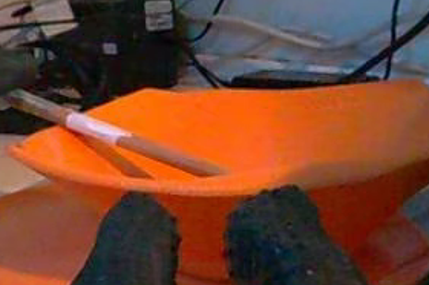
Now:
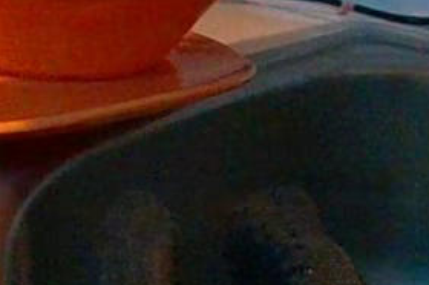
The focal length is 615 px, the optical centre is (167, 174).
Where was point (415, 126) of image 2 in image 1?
out of view
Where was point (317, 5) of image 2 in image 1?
out of view
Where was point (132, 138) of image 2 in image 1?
out of view
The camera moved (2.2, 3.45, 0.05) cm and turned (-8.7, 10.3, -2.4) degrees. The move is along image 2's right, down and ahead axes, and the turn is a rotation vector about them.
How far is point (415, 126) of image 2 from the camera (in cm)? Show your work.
In image 1: out of view, so can't triangulate
Depth ≈ 38.1 cm
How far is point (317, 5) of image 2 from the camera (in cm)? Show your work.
In image 1: out of view, so can't triangulate
Depth ≈ 50.0 cm
